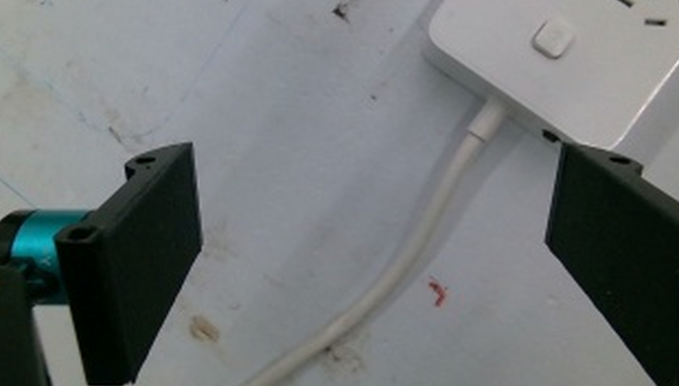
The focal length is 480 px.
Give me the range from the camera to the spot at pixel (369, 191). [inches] 8.6 in
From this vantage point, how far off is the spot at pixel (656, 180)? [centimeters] 20.4 cm
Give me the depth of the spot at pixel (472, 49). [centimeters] 18.3 cm
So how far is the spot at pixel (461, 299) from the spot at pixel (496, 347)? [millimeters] 26 mm
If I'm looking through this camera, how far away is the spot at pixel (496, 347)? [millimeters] 216 mm
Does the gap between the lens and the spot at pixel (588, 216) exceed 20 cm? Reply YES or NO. NO
